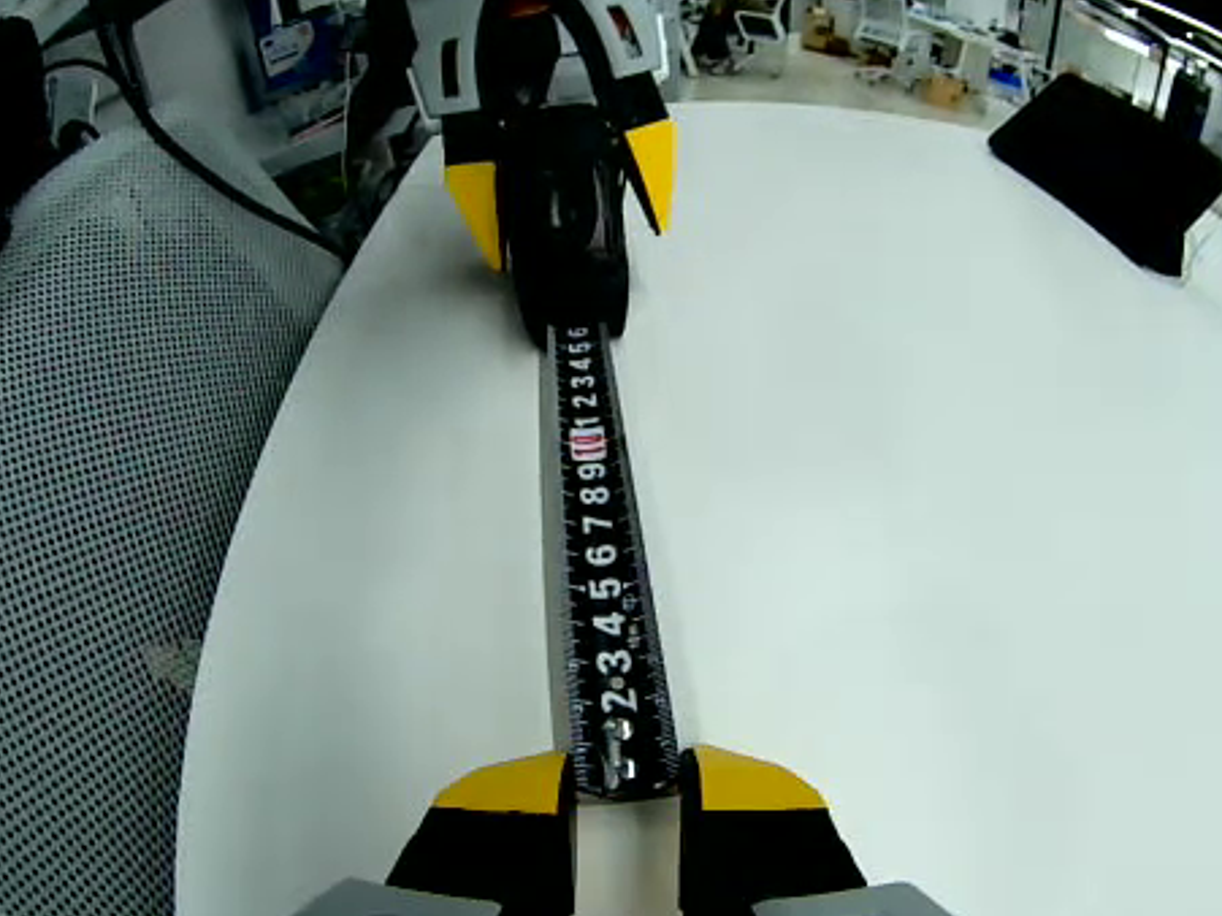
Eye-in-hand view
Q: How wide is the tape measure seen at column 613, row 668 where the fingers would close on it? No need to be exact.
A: roughly 2 centimeters
